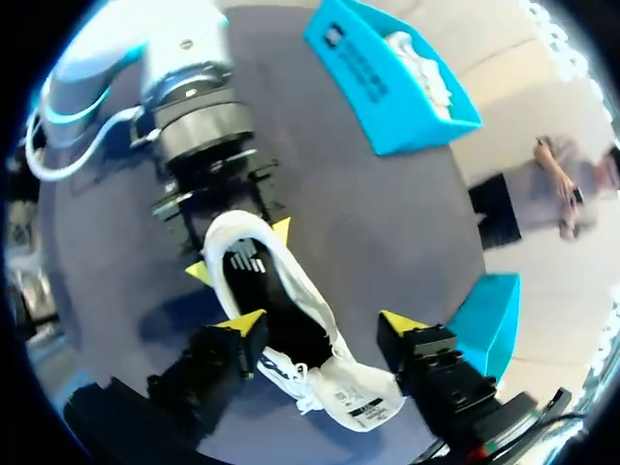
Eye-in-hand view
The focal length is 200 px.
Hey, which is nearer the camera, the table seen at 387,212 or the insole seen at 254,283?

The insole

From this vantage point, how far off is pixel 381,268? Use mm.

Roughly 316 mm

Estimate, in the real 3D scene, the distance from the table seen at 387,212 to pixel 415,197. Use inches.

Roughly 3.5 in

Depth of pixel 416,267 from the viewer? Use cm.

Roughly 35.2 cm

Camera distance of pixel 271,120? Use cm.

Roughly 25.8 cm

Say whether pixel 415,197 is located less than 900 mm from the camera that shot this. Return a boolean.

True

